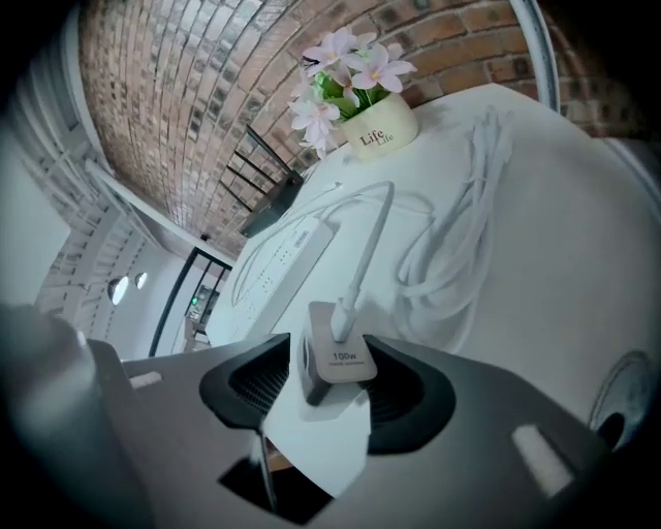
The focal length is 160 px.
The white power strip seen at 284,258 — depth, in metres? 0.195m
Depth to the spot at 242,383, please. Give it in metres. 0.050m
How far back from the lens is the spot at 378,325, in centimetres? 10.7cm
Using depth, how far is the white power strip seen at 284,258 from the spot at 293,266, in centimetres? 2.3cm
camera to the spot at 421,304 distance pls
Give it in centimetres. 9.2cm
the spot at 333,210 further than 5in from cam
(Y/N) Y
